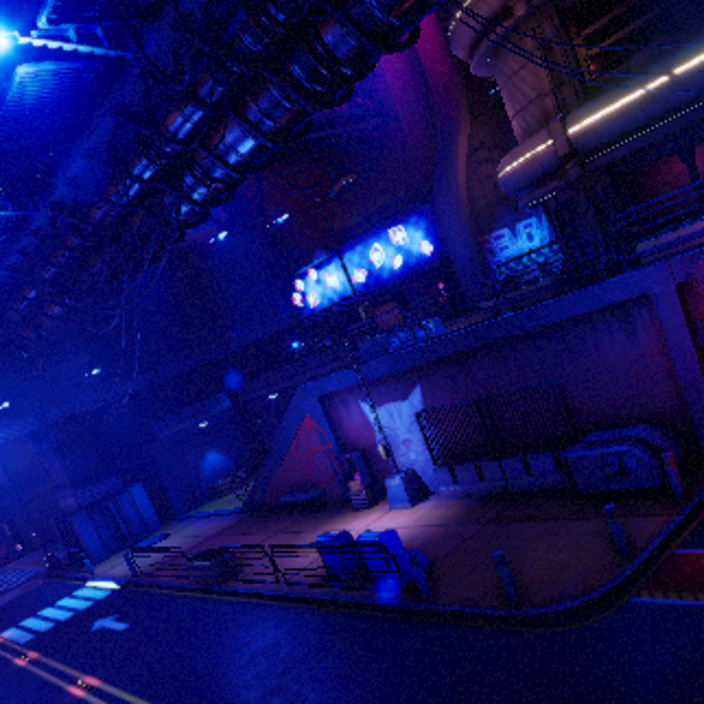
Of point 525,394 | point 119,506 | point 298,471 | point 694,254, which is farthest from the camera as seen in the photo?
point 119,506

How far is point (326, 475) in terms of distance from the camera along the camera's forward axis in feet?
84.4

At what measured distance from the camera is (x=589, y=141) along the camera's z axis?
70.1 feet

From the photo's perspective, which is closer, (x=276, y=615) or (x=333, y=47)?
(x=333, y=47)

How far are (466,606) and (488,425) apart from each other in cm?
741

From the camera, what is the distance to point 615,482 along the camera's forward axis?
52.3 feet

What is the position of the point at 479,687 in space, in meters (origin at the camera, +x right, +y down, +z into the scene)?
(2.08, 5.48, 10.81)

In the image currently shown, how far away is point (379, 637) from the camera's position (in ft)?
45.7

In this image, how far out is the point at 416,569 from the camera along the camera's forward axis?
569 inches

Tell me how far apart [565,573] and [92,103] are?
13843 millimetres

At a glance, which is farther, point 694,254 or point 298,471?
point 298,471

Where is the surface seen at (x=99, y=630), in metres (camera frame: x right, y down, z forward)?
(-8.63, 9.51, 22.03)

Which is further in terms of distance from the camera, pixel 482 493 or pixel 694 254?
pixel 482 493

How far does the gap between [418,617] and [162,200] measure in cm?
1221

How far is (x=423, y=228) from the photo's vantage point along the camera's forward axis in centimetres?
3588

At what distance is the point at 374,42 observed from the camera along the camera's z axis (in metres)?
13.5

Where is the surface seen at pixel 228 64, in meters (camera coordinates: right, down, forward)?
(-2.43, -5.33, 14.35)

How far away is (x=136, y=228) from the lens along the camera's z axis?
67.5 ft

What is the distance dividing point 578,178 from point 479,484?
9261 mm

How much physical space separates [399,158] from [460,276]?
691 centimetres

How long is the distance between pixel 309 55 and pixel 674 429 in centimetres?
1116

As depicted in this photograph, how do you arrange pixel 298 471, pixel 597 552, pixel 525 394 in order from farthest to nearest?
pixel 298 471, pixel 525 394, pixel 597 552

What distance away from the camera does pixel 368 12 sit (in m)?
13.2
